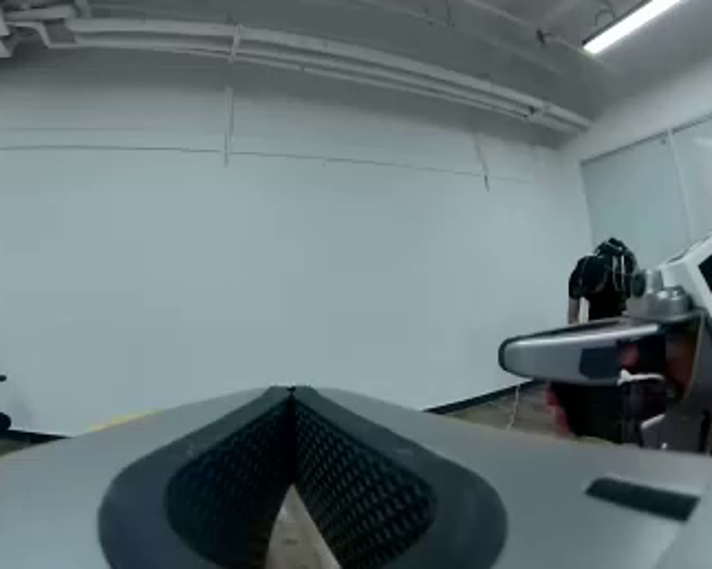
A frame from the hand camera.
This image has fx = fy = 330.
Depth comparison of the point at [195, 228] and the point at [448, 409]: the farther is the point at [448, 409].
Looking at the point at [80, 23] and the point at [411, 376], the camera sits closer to the point at [80, 23].
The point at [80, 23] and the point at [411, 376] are 348 cm apart.
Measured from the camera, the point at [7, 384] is 149 cm away.
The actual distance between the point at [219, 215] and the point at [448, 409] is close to 249 cm.
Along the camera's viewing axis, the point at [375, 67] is 220 cm out.
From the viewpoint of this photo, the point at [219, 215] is 214 cm away.
